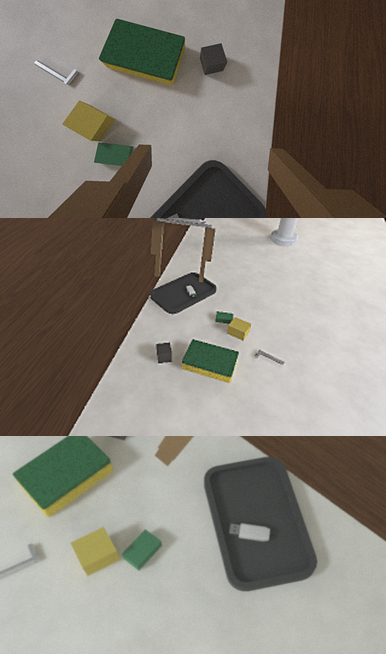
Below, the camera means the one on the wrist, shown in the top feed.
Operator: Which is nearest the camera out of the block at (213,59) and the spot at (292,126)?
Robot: the block at (213,59)
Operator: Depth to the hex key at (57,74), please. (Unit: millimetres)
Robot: 246 mm
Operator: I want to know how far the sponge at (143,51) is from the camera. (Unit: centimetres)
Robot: 23.7 cm
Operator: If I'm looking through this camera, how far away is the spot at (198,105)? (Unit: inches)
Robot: 9.8 in
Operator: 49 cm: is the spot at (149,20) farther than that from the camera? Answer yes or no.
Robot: no
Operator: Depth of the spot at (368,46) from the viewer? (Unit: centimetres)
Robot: 119.8 cm
